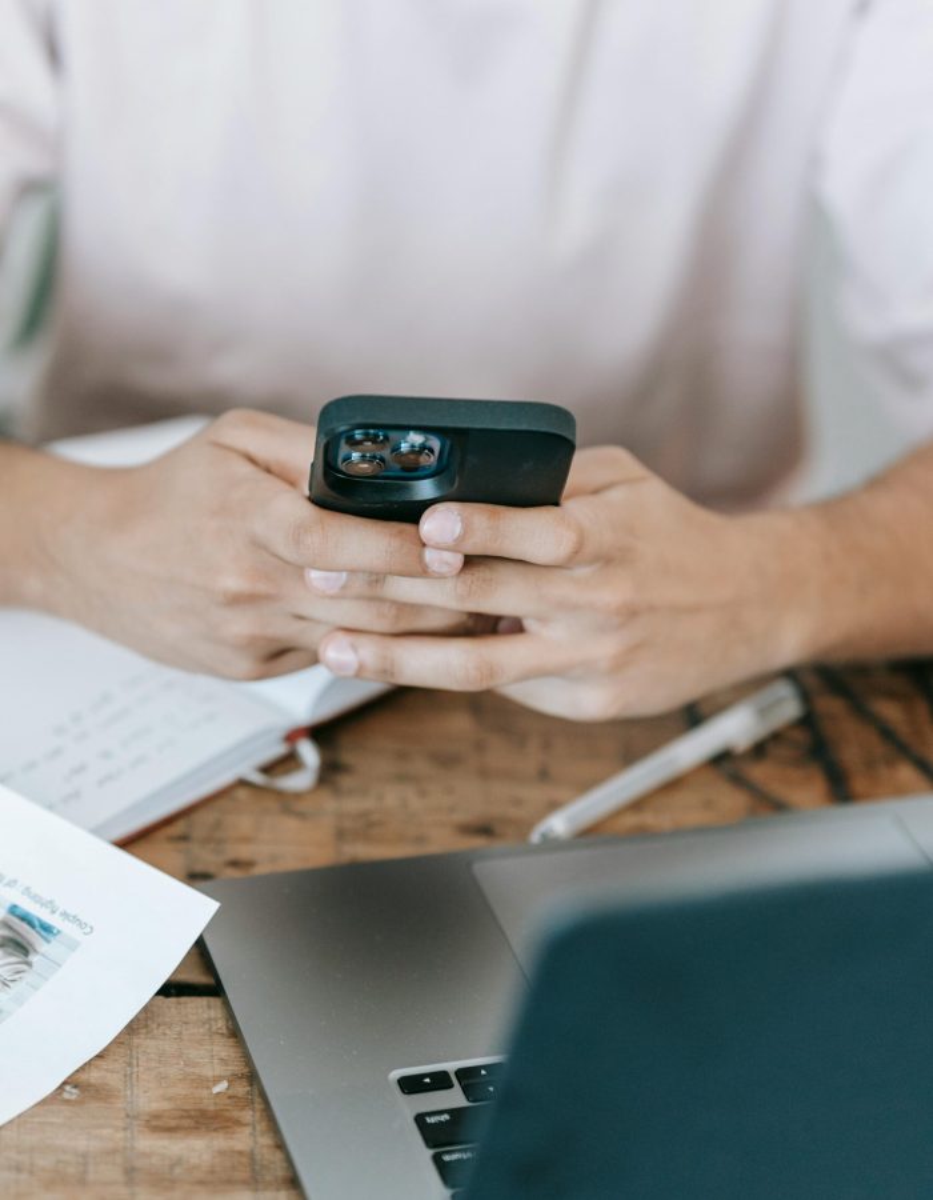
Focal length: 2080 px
Depth comparison of the white pen and the smartphone: the farther is the white pen.
Width-wise, the white pen comes in at 1.2 centimetres.
In the real scene, the smartphone at (439, 455) and the white pen at (677, 759) are separated by 18.6 centimetres, point to point.
